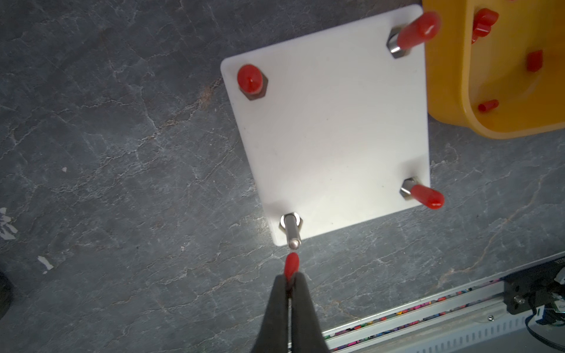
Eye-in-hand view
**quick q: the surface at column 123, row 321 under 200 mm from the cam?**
no

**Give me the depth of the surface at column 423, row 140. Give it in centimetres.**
12.0 cm

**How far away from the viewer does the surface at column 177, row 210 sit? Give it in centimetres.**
23.1 cm

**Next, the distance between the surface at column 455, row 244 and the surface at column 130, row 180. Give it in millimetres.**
423 mm

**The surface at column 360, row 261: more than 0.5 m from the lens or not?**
no

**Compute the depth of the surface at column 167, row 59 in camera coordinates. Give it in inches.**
7.5 in

